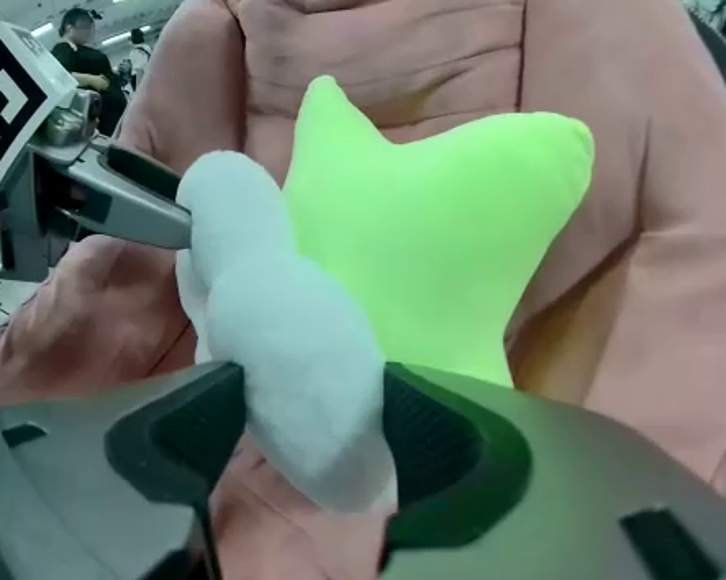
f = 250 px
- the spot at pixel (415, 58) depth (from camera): 0.18 meters
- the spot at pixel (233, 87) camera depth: 0.24 meters
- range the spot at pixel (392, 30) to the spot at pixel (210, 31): 0.26 meters
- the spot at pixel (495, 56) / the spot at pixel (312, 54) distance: 0.20 meters
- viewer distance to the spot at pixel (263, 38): 0.19 meters
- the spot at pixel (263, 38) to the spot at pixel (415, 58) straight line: 0.20 meters
